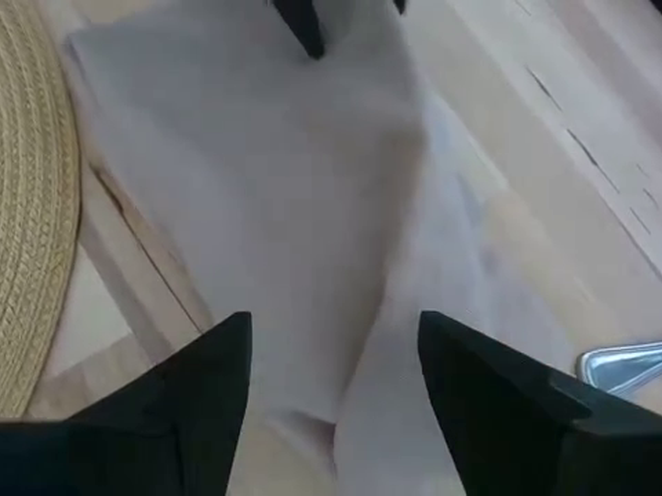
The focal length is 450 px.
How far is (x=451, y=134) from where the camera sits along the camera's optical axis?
21.8 centimetres

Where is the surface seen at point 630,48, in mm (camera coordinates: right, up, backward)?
(176, 117, -279)

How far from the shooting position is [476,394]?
8.1cm

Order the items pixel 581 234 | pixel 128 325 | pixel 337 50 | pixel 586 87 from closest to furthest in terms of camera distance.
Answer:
pixel 128 325, pixel 337 50, pixel 581 234, pixel 586 87

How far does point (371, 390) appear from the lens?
165 millimetres

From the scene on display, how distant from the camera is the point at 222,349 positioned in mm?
80

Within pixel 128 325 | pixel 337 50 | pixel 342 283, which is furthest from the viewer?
pixel 337 50

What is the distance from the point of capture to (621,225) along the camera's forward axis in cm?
23.3

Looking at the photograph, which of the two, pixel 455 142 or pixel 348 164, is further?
pixel 455 142

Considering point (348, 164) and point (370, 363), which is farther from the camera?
point (348, 164)

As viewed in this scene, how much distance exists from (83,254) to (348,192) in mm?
104

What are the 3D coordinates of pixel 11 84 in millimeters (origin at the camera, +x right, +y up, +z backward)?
(-123, 63, -161)

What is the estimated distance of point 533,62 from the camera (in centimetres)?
25.1

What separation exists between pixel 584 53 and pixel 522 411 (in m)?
0.265

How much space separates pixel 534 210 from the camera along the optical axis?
220 mm

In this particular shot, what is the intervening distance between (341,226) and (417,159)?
46 millimetres

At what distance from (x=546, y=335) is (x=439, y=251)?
2.41 inches

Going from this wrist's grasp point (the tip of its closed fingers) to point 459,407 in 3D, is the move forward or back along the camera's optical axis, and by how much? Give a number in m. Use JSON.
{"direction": "back", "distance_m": 0.022}

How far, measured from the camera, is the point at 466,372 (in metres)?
0.084

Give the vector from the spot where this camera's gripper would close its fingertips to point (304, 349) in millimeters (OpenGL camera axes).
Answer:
(-11, -18, -53)

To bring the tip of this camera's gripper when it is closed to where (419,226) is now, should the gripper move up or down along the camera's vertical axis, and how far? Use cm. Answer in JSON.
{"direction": "up", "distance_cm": 2.8}

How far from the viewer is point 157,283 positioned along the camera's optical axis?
0.515 ft

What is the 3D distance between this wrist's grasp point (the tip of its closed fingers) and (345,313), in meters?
0.062

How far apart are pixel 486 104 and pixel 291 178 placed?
0.115m

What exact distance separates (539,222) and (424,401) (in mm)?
105

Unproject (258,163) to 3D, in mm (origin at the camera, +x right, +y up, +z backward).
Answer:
(-29, 34, -179)
